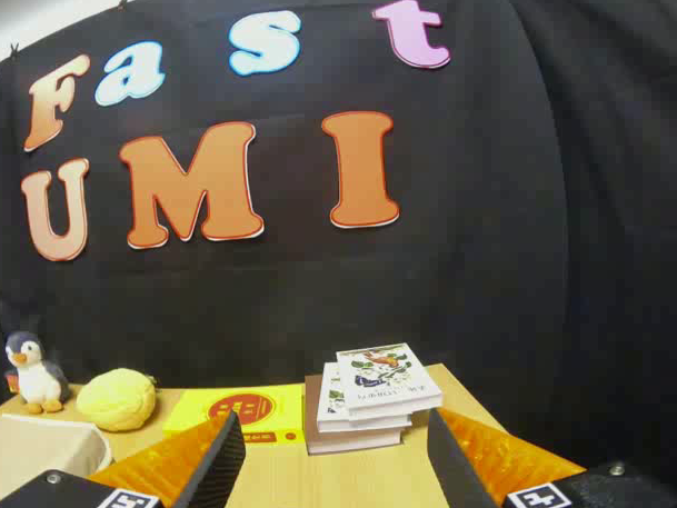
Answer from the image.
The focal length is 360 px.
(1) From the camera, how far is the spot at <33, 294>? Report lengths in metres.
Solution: 0.826 meters.
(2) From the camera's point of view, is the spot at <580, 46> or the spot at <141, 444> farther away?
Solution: The spot at <580, 46>.
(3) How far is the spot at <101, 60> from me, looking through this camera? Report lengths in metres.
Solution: 0.751 meters.
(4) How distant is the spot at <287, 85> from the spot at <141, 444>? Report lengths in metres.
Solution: 0.918 meters.
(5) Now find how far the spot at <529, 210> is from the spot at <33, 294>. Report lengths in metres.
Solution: 1.429 meters.
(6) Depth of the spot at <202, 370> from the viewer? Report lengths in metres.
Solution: 0.847 meters.
